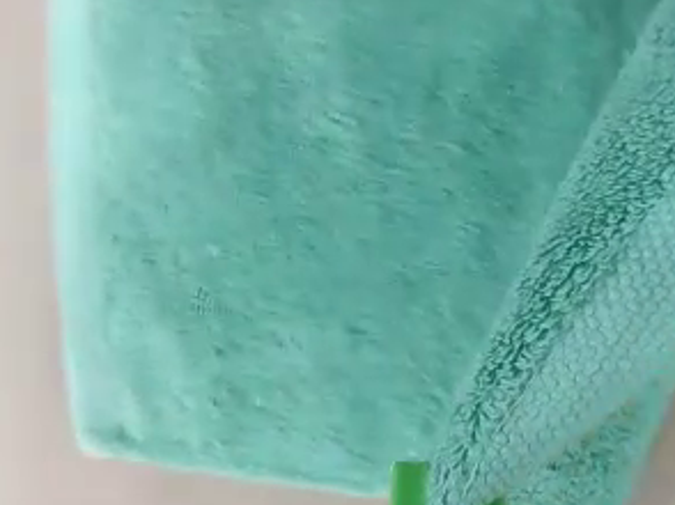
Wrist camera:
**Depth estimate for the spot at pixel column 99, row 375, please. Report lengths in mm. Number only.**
295

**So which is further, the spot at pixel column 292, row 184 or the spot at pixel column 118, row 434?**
spot at pixel column 118, row 434

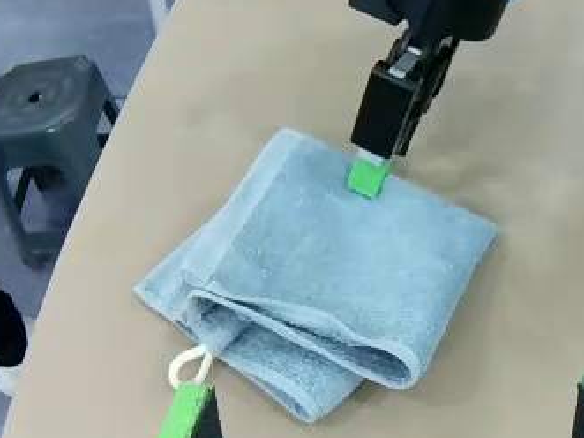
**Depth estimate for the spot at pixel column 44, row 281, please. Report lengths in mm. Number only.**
1569

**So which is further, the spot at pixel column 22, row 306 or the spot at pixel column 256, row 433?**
spot at pixel column 22, row 306

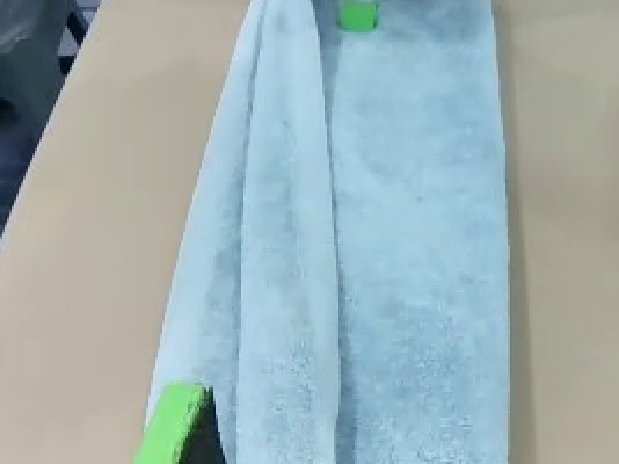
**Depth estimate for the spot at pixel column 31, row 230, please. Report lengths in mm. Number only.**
456

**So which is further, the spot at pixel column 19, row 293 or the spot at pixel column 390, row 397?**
spot at pixel column 19, row 293

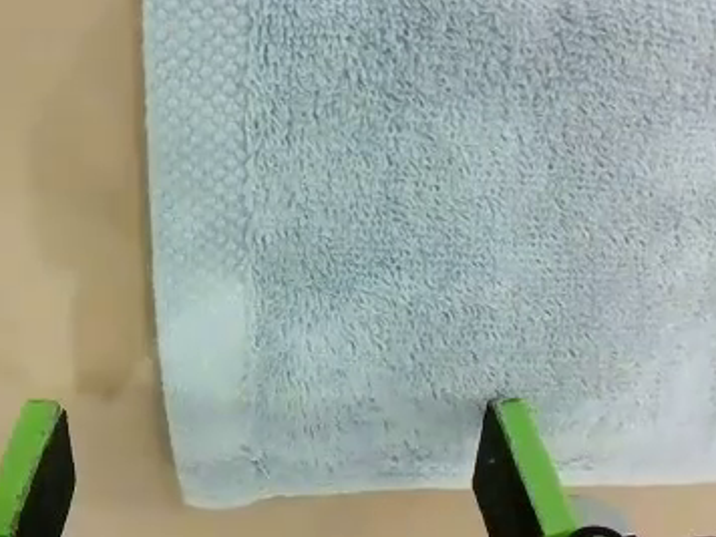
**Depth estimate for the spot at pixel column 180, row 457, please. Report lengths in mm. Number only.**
160

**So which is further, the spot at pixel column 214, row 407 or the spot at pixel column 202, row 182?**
spot at pixel column 214, row 407

